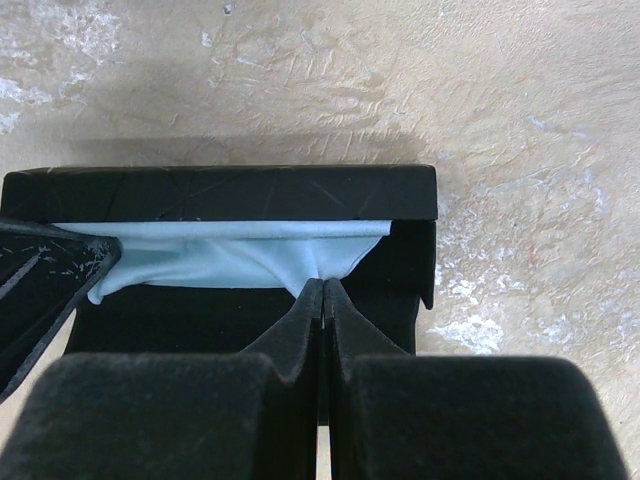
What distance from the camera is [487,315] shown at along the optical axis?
6.94 inches

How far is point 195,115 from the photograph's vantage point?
161mm

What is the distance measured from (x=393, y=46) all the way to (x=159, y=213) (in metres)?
0.108

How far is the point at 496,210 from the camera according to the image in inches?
6.45

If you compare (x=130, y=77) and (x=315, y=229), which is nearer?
(x=315, y=229)

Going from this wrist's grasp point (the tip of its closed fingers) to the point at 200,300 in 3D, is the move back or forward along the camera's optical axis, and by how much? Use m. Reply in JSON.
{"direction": "forward", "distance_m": 0.020}

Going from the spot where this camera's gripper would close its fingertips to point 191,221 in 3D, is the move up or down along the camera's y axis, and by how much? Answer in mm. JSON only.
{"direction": "up", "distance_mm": 24}

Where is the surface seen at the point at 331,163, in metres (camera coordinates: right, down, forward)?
(0.002, -0.034, 0.163)

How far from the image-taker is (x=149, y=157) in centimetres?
16.7

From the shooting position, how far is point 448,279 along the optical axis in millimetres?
173

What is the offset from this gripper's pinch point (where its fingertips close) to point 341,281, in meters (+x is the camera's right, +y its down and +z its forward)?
(0.007, -0.001, 0.009)

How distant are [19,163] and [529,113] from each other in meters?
0.216

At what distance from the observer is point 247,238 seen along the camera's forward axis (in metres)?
0.149

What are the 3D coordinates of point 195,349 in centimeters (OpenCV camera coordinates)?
(-5.7, 4.5, 16.9)

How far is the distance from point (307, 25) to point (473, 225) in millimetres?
104

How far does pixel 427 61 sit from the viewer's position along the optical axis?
0.494ft

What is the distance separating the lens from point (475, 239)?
168 mm

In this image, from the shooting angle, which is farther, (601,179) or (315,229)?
(601,179)

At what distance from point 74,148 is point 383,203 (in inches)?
5.32

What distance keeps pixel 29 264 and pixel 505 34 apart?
7.57 inches

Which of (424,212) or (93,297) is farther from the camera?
(93,297)

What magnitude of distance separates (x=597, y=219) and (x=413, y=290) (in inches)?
3.25

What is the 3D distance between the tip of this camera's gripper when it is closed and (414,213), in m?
0.044

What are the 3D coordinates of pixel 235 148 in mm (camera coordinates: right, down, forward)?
(-38, -40, 163)

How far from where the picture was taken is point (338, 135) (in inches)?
6.29
